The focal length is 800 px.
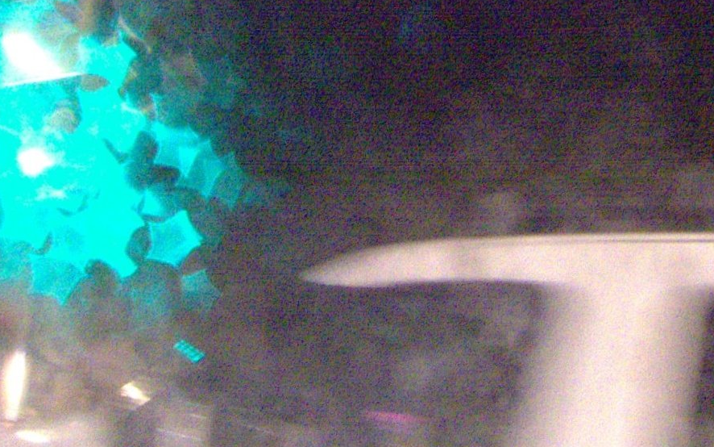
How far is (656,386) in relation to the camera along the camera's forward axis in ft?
4.46

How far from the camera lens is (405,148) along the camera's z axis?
441 inches

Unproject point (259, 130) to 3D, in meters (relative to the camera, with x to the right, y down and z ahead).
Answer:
(-1.34, -1.23, 11.48)

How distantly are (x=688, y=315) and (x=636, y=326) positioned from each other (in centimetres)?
17

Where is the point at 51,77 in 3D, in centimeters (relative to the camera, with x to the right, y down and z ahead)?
(-295, -134, 811)

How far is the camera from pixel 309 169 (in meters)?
11.5

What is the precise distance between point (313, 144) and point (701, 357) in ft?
34.8

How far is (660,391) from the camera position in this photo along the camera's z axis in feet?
4.85

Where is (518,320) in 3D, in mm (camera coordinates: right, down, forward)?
(348, 200, 1678)

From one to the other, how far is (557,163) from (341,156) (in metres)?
3.07

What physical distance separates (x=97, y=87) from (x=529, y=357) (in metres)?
7.26

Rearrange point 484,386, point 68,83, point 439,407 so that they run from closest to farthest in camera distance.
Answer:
point 484,386, point 439,407, point 68,83

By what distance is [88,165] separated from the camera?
842cm

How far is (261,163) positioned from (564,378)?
10679 millimetres

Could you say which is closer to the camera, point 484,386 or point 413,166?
point 484,386

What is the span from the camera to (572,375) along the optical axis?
1529mm

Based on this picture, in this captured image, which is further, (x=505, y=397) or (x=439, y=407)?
(x=439, y=407)

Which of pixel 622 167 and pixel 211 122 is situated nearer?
pixel 622 167

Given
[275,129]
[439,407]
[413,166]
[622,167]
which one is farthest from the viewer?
[275,129]

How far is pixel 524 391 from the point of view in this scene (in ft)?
5.83

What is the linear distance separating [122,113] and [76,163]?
6.13 meters

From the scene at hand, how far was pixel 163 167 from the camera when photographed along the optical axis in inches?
534

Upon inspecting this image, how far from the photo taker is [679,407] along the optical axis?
143 centimetres
